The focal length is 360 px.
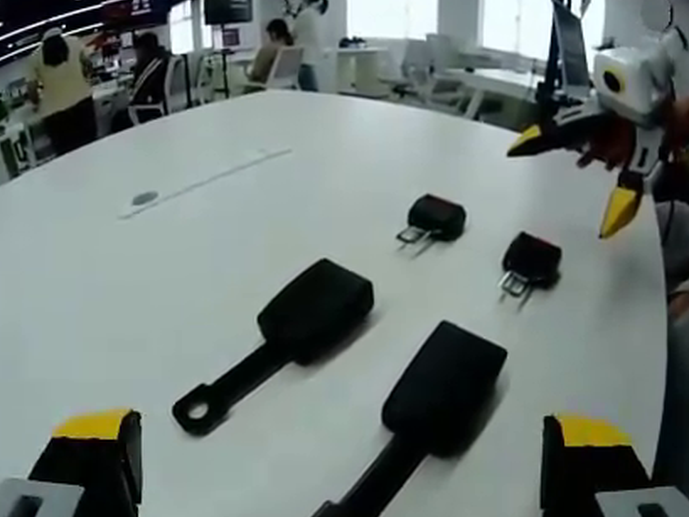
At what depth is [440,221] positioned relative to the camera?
0.34 m

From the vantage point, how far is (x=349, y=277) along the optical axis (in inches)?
9.87

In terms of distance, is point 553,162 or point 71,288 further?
point 553,162

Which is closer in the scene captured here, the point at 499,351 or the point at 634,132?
the point at 499,351

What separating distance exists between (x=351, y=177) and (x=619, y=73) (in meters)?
0.35

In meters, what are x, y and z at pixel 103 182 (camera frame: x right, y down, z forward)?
(-0.398, -0.122, 0.482)

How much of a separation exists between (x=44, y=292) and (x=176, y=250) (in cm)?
15.8

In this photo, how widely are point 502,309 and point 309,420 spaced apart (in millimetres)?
172

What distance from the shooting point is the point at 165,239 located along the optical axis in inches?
13.52

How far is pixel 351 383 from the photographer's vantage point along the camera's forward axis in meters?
0.21

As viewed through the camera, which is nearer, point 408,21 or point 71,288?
point 71,288

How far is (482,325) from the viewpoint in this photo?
0.25 m

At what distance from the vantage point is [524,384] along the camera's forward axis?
20.6 cm

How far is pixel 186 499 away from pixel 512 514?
174 mm

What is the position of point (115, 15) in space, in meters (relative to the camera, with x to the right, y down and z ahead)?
(-3.411, -3.585, 3.560)

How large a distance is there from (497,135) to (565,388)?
590mm

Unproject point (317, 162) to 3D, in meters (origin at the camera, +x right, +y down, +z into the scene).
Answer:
(-0.039, -0.139, 0.504)

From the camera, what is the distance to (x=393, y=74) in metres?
3.94

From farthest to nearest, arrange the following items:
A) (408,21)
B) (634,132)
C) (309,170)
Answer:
(408,21), (309,170), (634,132)

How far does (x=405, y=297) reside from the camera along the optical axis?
27.8 centimetres

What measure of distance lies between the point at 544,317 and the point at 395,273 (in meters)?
0.13

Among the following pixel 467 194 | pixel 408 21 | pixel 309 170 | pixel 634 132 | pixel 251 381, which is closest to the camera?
pixel 251 381

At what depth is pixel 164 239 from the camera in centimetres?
34.3
